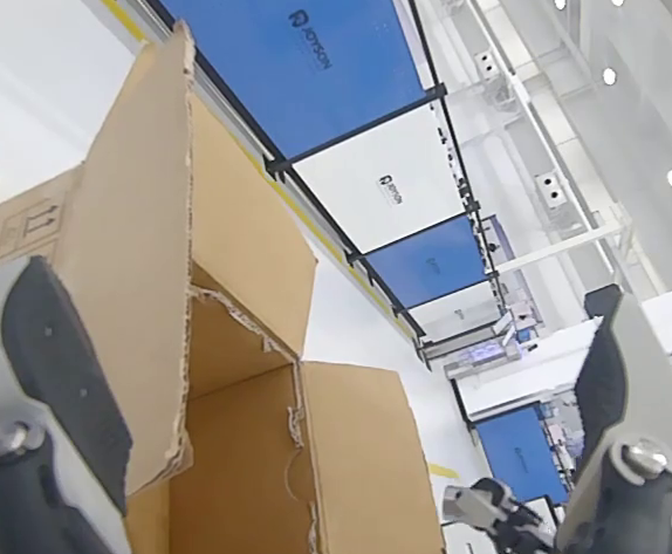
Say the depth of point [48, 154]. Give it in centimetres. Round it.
Approx. 152 cm.
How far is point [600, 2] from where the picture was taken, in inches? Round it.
Approx. 253 in.
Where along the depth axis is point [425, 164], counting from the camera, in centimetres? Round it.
Approx. 358 cm.
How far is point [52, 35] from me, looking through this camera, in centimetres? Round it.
Approx. 174 cm.
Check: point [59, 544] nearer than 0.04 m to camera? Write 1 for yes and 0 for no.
0
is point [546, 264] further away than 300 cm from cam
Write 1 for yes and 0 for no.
1
